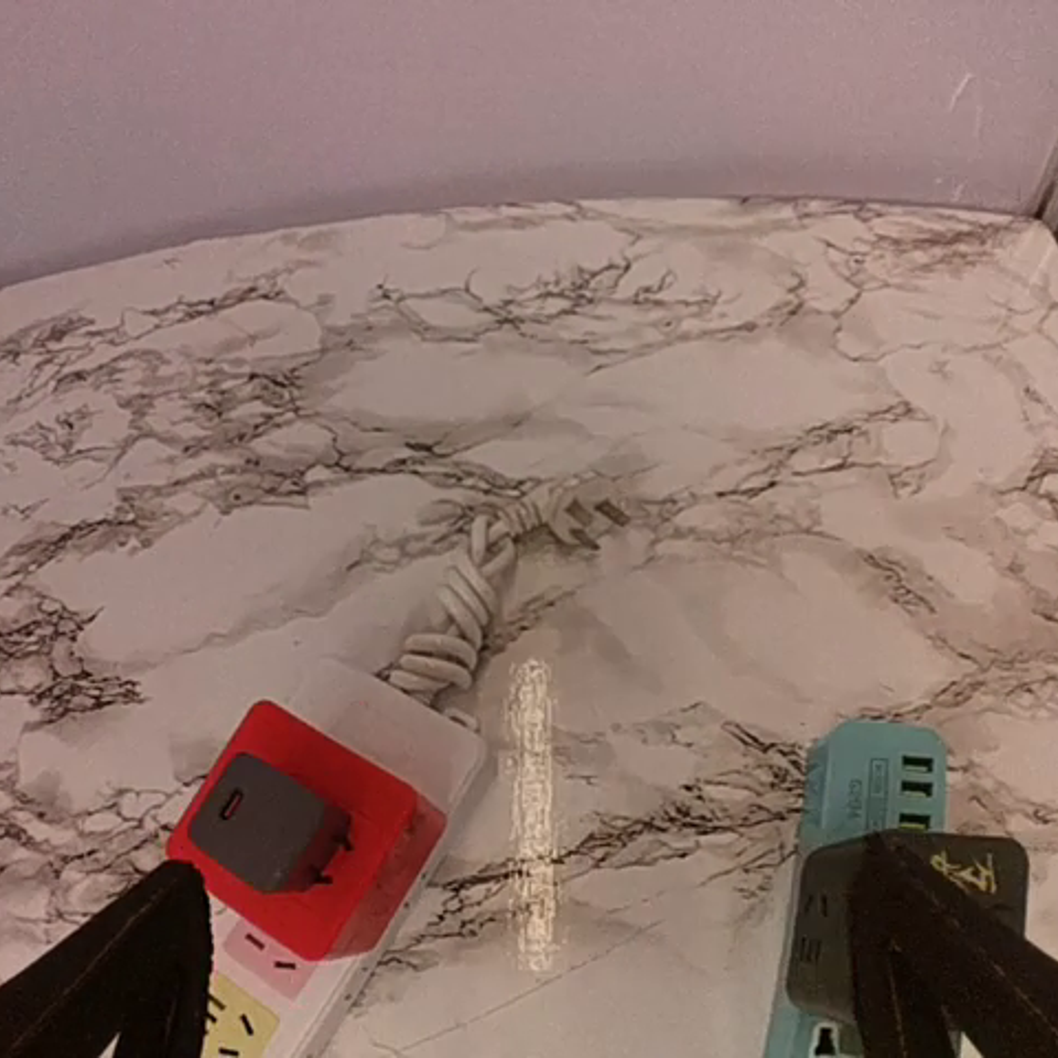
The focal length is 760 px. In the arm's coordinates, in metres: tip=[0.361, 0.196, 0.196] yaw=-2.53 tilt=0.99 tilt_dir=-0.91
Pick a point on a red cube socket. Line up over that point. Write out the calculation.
Red cube socket: pixel (331, 920)
Going straight down, the gripper lands at: (566, 921)
Offset right in the picture ≈ -0.061 m
Offset up in the picture ≈ -0.002 m
Picture right, in the arm's axes = (cos(yaw), sin(yaw)) = (cos(-2.53), sin(-2.53)) = (-0.819, -0.574)
Picture up, in the arm's axes = (-sin(yaw), cos(yaw)) = (0.574, -0.819)
Move = offset right × picture right + offset up × picture up = -0.061 × (-0.819, -0.574) + (-0.002) × (0.574, -0.819) = (0.049, 0.037) m
Target = tip + move = (0.361, 0.196) + (0.049, 0.037) = (0.410, 0.233) m
Distance to move = √(0.049² + 0.037²) = 0.061 m
Lined up before the move (within 0.02 m)? 0.061 ≥ 0.02, so no
